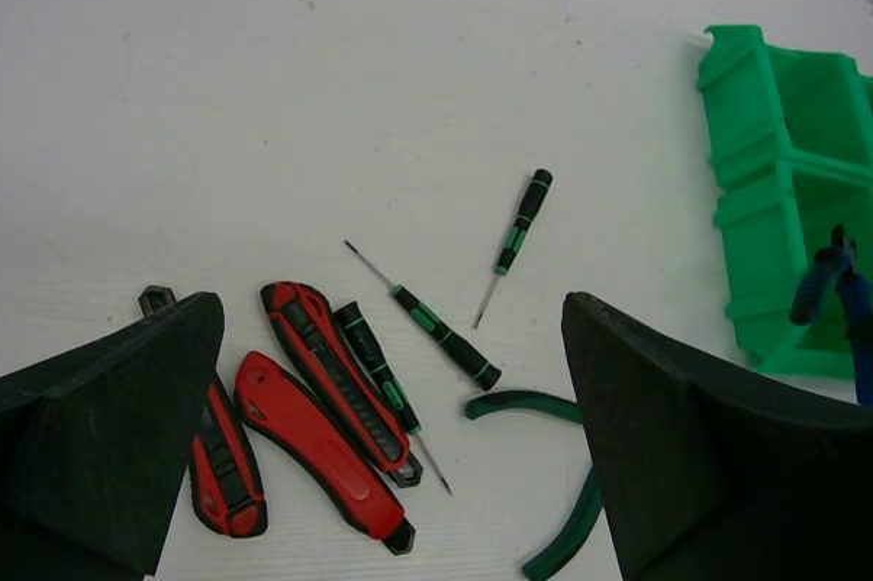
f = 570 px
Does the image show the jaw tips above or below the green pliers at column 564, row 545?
above
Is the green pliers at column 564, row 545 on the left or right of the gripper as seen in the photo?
right
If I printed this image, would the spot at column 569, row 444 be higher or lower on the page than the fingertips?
lower
